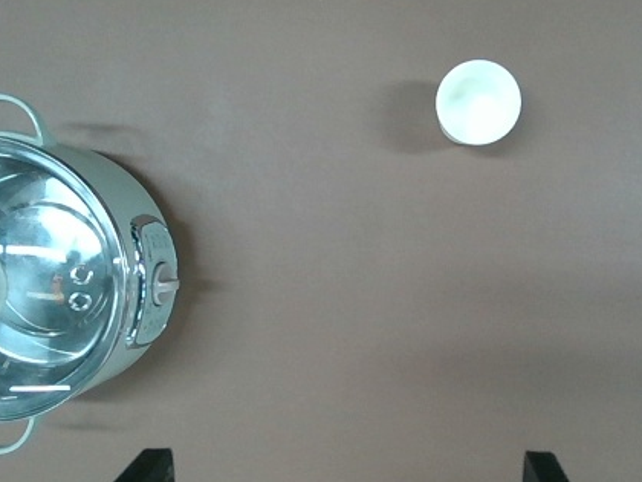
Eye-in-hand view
Seen from the wrist camera, is moving the pot near (35, 283) toward the white cup a move to the right or to the left?
Right.
Relative to the photo, should the pot near (35, 283) be pushed down or up so it arrives at the white cup?
Up.
Is the white cup narrow enough to fit between gripper fingers that open to 100 millimeters? (Y/N)
Y.
